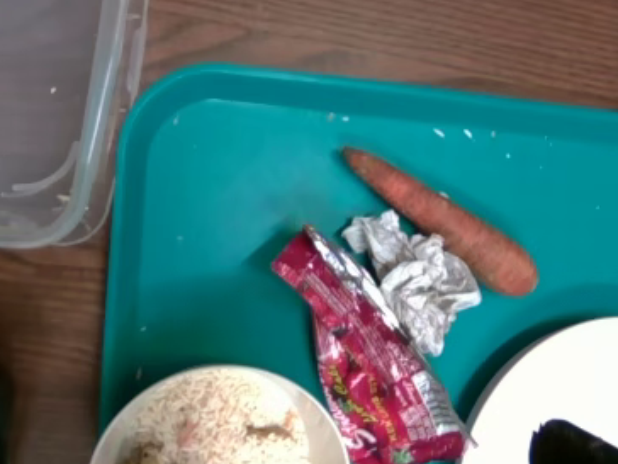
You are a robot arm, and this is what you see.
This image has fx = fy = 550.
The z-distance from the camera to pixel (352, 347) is 0.278 m.
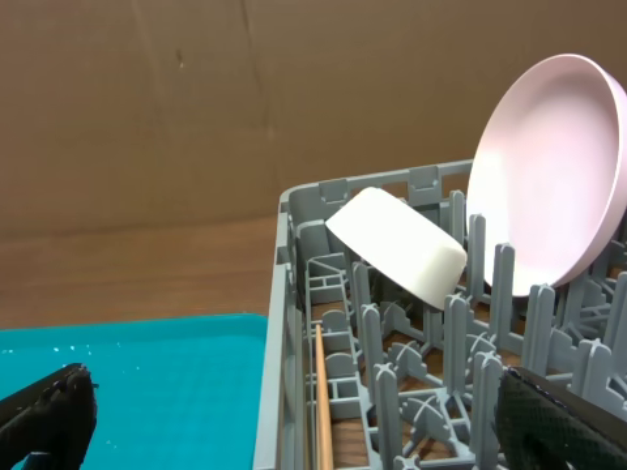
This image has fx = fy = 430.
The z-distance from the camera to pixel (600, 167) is 0.300 m.
